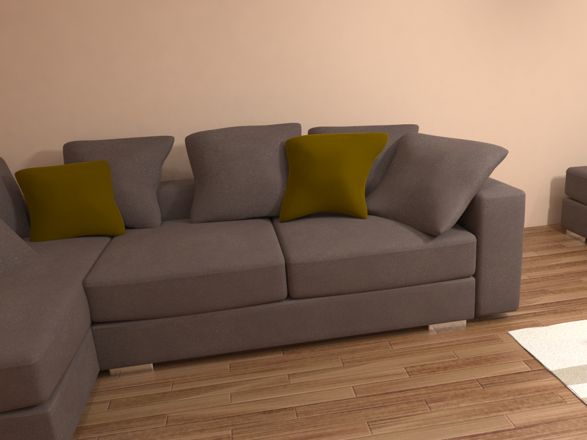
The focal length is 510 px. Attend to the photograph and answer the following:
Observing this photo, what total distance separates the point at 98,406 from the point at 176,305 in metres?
0.58

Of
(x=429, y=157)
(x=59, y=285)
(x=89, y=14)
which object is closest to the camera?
(x=59, y=285)

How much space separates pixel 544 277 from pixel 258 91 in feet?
7.75

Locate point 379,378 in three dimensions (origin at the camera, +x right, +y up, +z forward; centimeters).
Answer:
(42, -76, 245)

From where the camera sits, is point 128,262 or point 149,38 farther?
point 149,38

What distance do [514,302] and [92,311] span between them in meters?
2.24

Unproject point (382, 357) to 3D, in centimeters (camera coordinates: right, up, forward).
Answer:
(46, -71, 261)

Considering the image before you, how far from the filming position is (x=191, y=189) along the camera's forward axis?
11.1 feet

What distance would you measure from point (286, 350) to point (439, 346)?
2.66ft

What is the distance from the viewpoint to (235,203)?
125 inches

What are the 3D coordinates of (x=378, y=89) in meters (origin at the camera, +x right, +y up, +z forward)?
(0.64, 0.99, 3.84)

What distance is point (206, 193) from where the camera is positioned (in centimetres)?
321

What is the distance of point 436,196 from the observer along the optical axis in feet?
8.87

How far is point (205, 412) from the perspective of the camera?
230cm

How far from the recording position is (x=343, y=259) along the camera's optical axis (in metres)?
2.59

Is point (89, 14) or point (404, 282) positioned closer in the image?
point (404, 282)

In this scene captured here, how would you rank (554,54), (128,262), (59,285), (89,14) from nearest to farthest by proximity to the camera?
1. (59,285)
2. (128,262)
3. (89,14)
4. (554,54)

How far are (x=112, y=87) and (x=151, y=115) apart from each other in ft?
1.05

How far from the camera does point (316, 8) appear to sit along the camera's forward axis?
3.62m

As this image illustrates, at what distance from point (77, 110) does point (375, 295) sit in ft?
8.05

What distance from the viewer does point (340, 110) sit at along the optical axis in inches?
151

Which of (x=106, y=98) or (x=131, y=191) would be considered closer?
(x=131, y=191)

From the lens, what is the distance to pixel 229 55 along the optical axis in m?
3.63
